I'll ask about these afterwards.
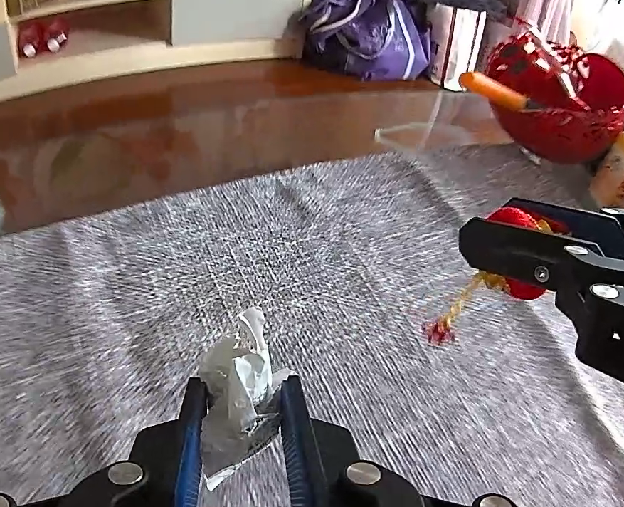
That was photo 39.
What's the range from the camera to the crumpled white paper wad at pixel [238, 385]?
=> 12.2 cm.
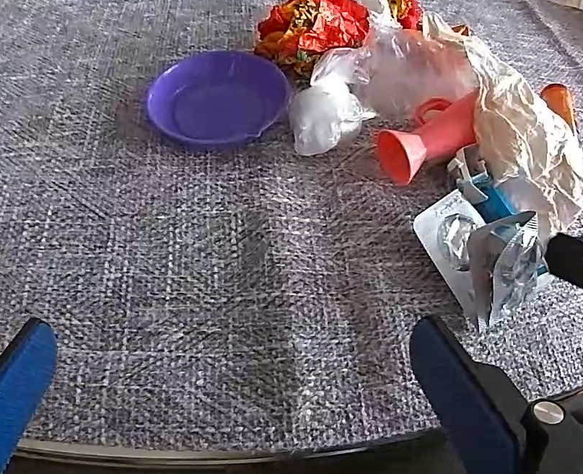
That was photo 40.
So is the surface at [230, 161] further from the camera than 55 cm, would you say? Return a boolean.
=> False
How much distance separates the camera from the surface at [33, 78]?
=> 24.1 cm.
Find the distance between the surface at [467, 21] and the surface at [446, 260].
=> 26.8 cm.
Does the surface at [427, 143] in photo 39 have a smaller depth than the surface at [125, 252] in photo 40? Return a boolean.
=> False
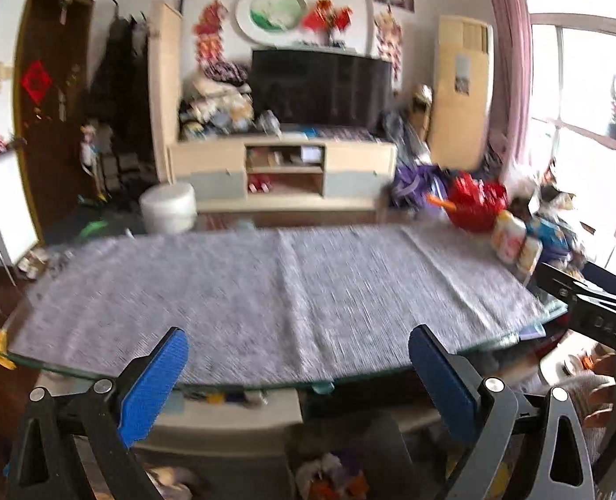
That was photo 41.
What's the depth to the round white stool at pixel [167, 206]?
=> 122.2 cm.
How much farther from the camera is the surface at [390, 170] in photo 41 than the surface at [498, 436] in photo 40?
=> 167.6 cm.
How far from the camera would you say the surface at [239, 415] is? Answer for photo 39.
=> 11.9 cm.
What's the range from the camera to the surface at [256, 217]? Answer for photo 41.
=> 168.9 cm.
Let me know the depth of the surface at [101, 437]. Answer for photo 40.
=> 14.1 cm.
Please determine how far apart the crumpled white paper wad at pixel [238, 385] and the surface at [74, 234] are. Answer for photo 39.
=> 22.0 cm.
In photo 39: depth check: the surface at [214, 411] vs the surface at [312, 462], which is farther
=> The surface at [214, 411].
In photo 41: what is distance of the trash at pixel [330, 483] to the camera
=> 40.9 cm.
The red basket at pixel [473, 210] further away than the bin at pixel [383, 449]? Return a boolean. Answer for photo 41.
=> True
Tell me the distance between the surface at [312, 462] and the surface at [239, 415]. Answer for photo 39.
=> 4.4 cm.
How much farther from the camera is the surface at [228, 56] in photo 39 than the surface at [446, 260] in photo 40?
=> 119.0 cm.
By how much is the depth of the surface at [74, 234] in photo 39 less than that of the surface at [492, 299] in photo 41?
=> 15.3 cm.
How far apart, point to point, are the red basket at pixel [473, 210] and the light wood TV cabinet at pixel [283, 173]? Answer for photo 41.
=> 145.1 cm.
